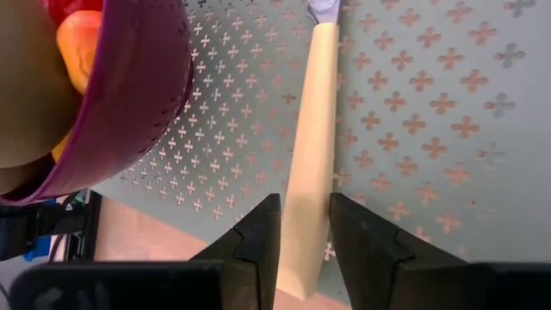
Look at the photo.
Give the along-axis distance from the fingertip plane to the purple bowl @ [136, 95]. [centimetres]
about 1.2 centimetres
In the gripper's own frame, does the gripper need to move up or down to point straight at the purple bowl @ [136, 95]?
up
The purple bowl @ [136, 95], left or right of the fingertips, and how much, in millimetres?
65 millimetres to the left
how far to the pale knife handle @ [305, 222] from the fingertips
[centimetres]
about 0.9 centimetres
